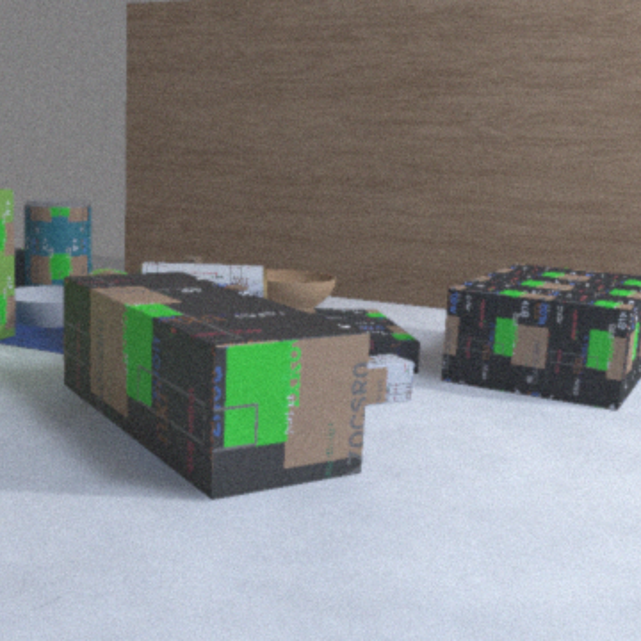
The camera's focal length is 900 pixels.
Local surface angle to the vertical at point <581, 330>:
0 degrees
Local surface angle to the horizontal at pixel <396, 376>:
90 degrees
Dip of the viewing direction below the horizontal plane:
11 degrees
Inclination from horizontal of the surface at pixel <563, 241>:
90 degrees
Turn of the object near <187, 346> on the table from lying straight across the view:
56 degrees
